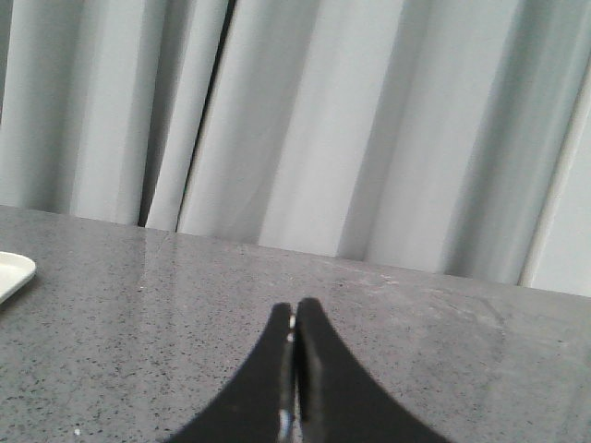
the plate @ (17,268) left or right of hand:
left
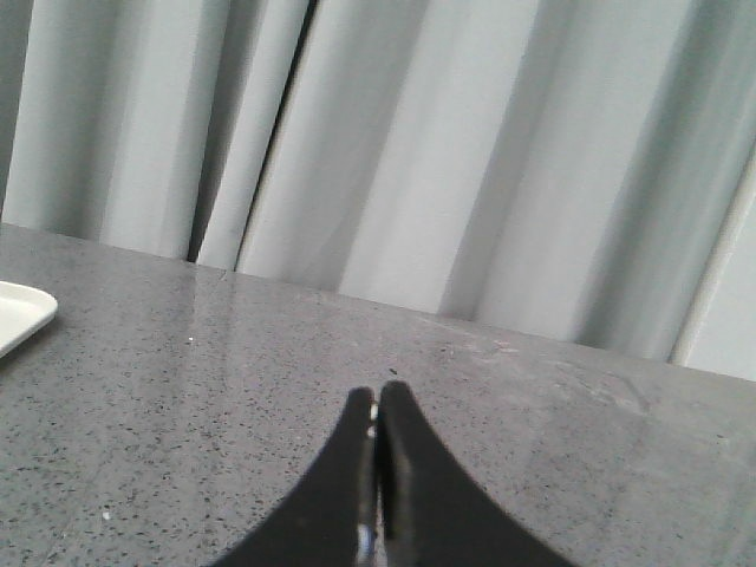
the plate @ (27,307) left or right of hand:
left
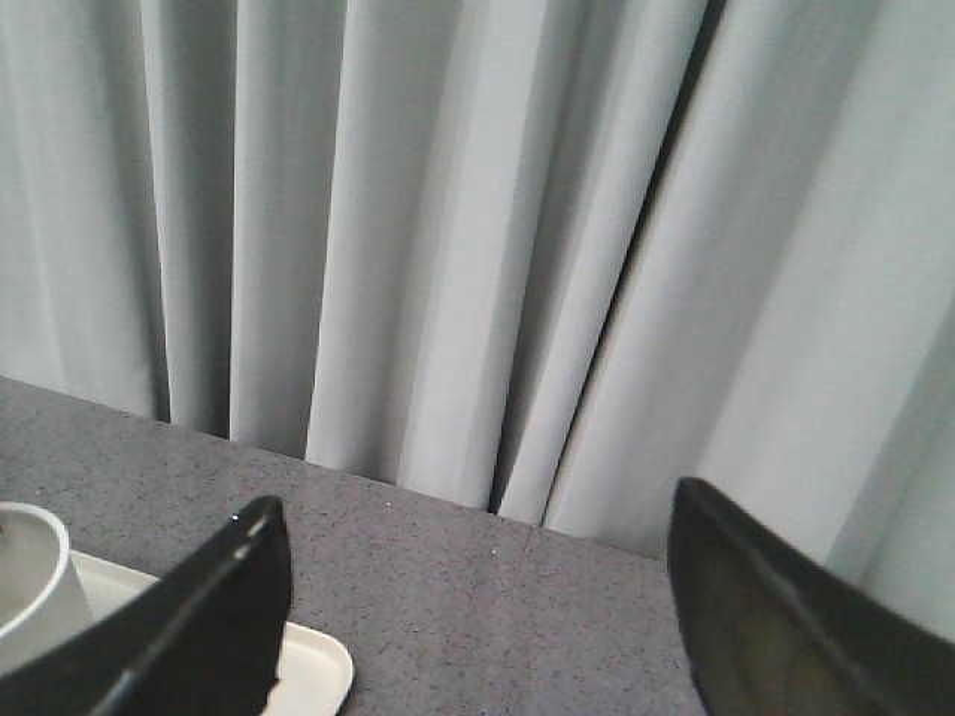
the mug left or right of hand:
left
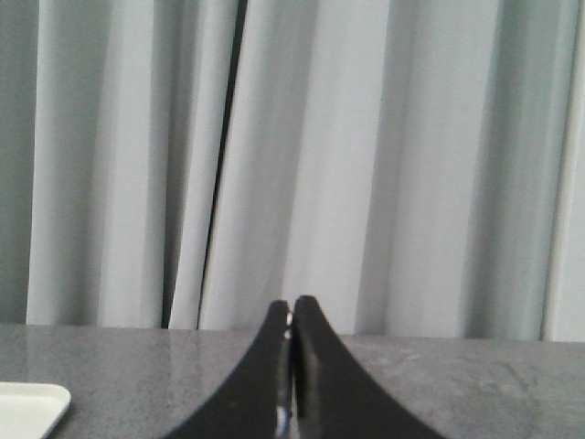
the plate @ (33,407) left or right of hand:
left
